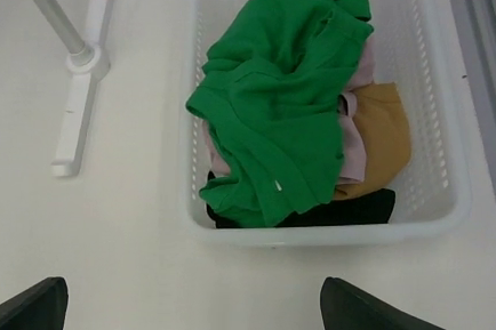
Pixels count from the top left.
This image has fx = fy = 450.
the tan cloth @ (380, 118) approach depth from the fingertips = 28.9 centimeters
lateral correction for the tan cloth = right: 18.6 centimeters
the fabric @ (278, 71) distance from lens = 40.6 centimeters
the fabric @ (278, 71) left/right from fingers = right: 7.6 centimeters
